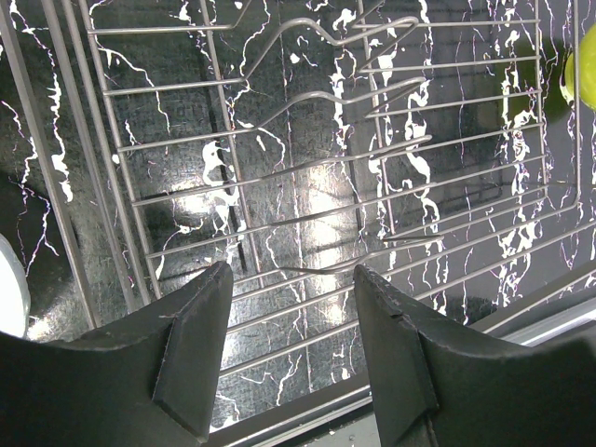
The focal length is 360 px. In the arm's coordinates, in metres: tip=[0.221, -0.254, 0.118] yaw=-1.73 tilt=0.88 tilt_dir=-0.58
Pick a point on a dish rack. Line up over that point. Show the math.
Dish rack: at (507, 185)
Going straight down, the gripper lands at: (226, 242)
Gap right in the image ≈ 0.286 m
Gap up in the image ≈ 0.045 m
Image right, in the arm's axes = (cos(yaw), sin(yaw)) = (cos(-1.73), sin(-1.73)) = (-0.159, -0.987)
Image up, in the arm's axes = (-sin(yaw), cos(yaw)) = (0.987, -0.159)
Move = gap right * image right + gap up * image up = 0.286 * (-0.159, -0.987) + 0.045 * (0.987, -0.159) = (-0.001, -0.289) m
Goal = tip + move = (0.221, -0.254) + (-0.001, -0.289) = (0.220, -0.543) m
Distance to move = sqrt((-0.001)^2 + (-0.289)^2) = 0.289 m
Already lined up (within 0.02 m)? 0.289 >= 0.02, so no
